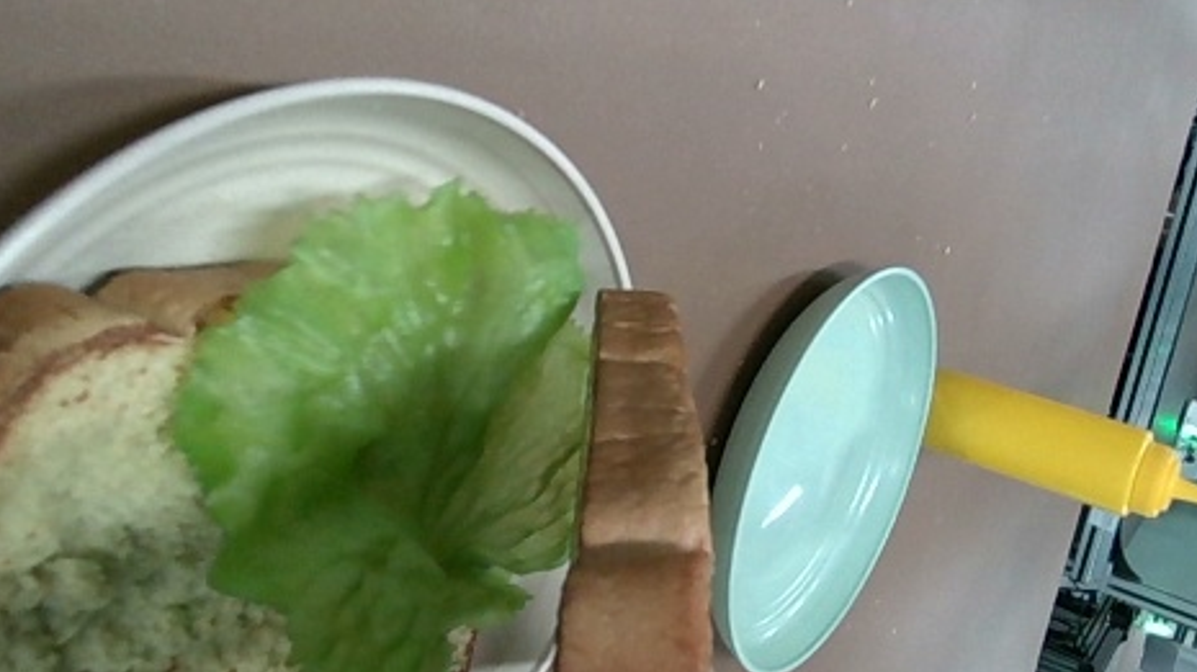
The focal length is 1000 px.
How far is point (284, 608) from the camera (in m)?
0.196
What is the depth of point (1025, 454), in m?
0.547
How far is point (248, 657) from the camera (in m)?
0.210
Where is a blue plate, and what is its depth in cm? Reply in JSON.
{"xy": [825, 444], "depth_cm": 49.7}
